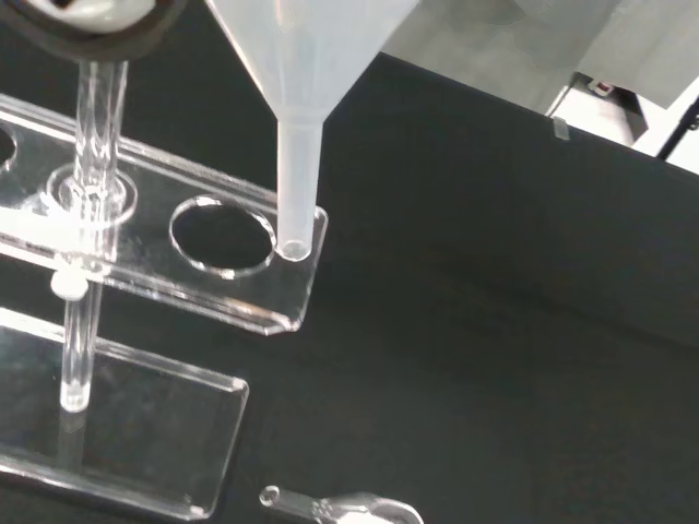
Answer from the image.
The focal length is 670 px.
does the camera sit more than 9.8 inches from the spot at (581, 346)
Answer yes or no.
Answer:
yes
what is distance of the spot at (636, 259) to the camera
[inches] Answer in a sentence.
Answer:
The depth is 28.4 inches.
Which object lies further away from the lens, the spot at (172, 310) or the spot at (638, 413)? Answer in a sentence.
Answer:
The spot at (638, 413) is further.
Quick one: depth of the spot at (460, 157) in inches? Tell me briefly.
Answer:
28.9 inches.
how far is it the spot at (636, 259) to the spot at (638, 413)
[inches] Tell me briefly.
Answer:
roughly 8.2 inches
